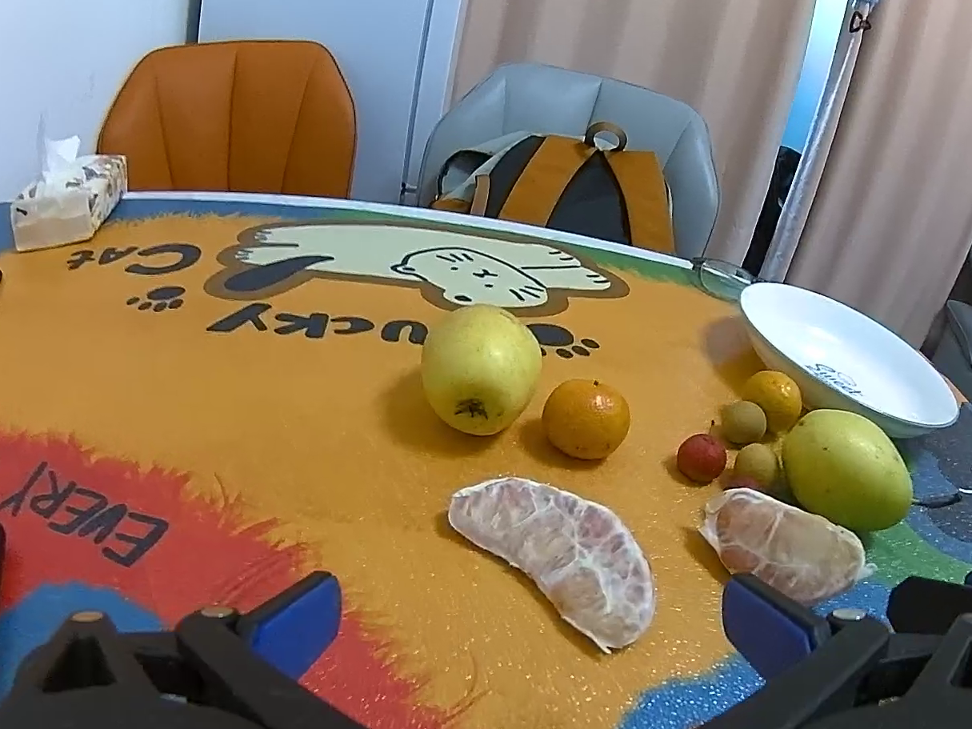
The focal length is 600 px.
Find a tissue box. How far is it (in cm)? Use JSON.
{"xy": [65, 210], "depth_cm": 37.8}
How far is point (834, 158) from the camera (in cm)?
146.6
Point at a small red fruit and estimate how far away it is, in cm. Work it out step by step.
Position in the image: (700, 456)
Endpoints: (684, 440), (719, 476)
Apparent span = √((719 − 684)² + (476 − 440)²) = 50 px
True span ≈ 2.7 cm
Distance from the camera = focal length × true span ÷ apparent span = 600 × 2.7 ÷ 50 = 32.4 cm
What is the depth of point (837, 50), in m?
1.29
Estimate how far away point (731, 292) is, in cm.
55.7
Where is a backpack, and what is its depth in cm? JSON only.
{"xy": [554, 182], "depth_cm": 79.6}
